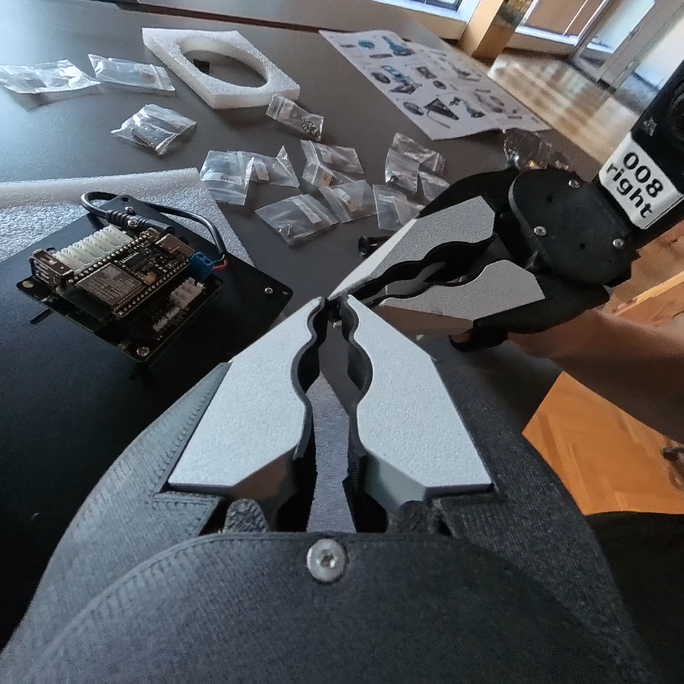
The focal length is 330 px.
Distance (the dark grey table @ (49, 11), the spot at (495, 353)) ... 52.2 centimeters
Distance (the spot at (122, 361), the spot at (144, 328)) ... 2.5 centimeters
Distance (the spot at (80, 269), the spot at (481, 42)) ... 686.4 centimeters
